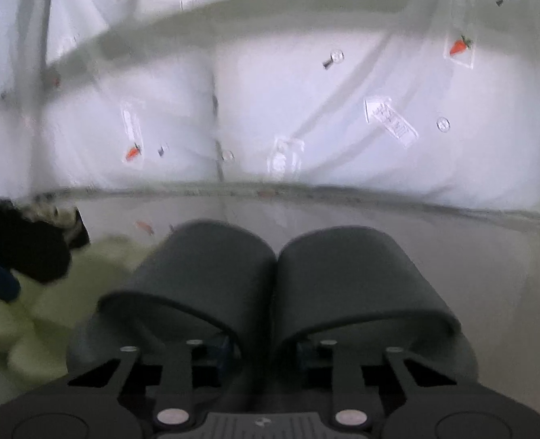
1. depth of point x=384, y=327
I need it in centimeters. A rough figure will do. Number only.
10
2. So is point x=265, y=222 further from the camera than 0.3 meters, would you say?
Yep
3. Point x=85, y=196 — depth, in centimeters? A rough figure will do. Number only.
89
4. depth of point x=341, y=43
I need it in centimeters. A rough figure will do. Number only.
58
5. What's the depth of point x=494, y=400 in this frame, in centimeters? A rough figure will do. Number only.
5
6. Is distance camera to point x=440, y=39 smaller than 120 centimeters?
Yep
